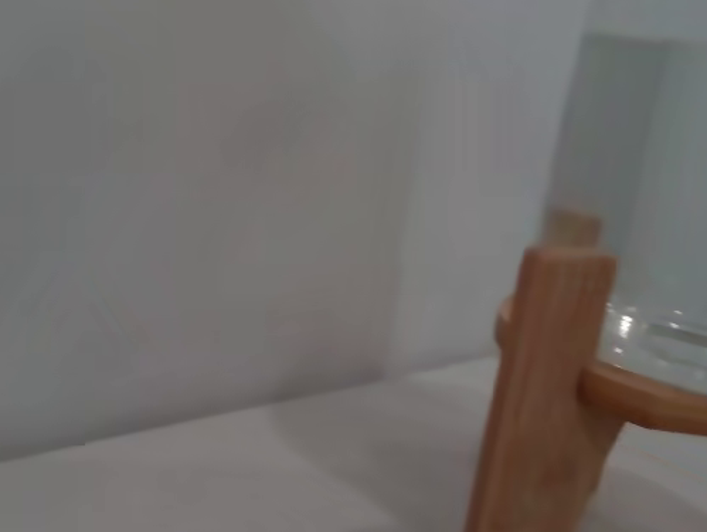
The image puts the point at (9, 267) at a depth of 0.372m.
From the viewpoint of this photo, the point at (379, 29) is 0.461m away.
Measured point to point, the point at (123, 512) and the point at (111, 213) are 0.132m apart.
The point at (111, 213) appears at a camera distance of 0.394m.
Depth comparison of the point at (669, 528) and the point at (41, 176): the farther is the point at (669, 528).
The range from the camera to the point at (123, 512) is 0.375m.
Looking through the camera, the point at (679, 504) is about 0.474m away.
